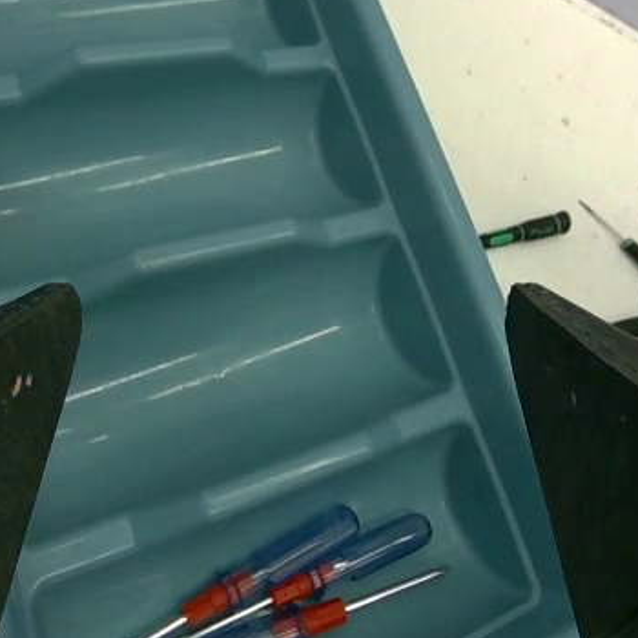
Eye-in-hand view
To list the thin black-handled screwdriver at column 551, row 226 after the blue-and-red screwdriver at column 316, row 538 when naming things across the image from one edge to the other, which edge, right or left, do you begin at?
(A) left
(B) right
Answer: (A) left
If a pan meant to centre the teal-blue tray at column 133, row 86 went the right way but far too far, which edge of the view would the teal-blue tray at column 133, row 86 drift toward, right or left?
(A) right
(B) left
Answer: (A) right
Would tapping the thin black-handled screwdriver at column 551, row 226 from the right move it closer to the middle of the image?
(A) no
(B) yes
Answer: (B) yes
